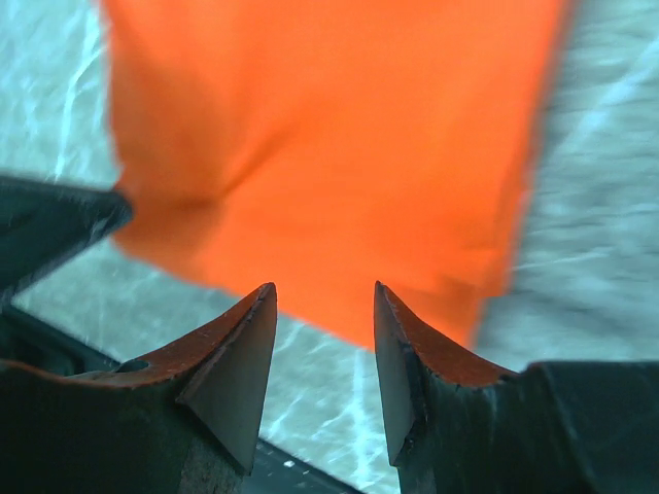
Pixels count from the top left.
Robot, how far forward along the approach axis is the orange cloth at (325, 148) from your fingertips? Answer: 7.9 centimeters in the pointing direction.
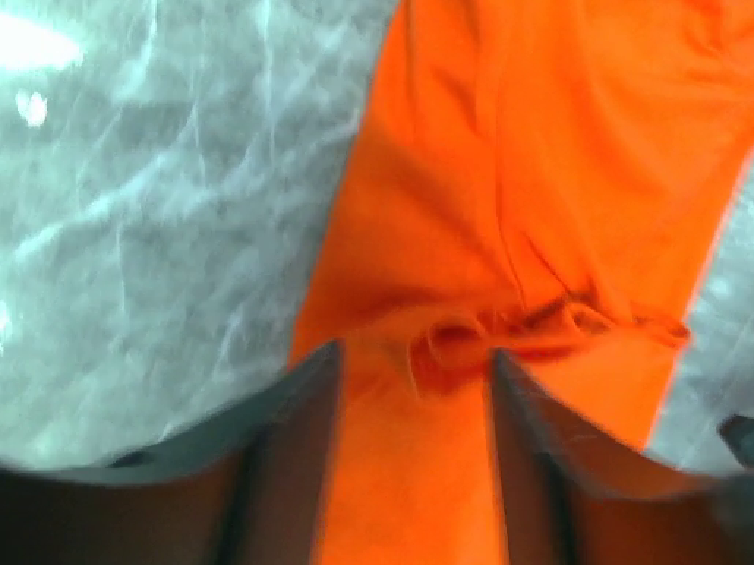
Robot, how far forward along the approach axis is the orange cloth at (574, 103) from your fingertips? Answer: 12.5 centimeters in the pointing direction.
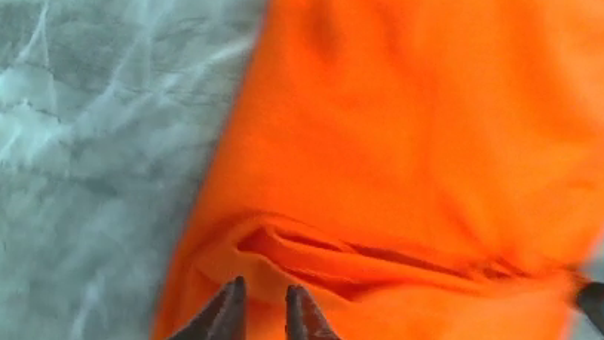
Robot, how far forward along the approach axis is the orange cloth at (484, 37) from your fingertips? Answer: 9.0 centimeters in the pointing direction.
